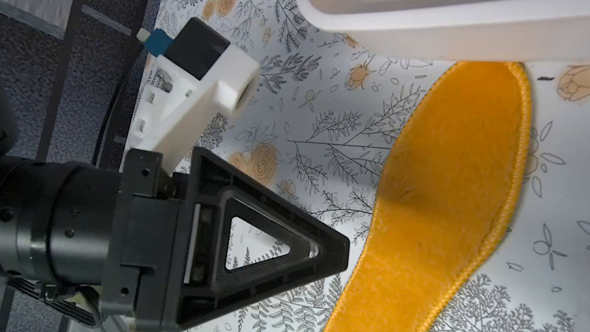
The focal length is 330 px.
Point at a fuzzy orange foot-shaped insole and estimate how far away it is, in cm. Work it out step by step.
Pixel: (454, 167)
Edge pixels: (370, 225), (477, 267)
Apparent size = sqrt((477 - 370)^2 + (267 - 225)^2) = 115 px
Actual size: about 6.8 cm
Depth = focal length * actual size / apparent size = 330 * 6.8 / 115 = 19.5 cm
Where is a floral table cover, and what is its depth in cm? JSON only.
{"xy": [311, 138], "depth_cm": 27.5}
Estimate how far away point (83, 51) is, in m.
0.51
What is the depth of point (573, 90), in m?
0.17
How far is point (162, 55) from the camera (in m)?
0.17
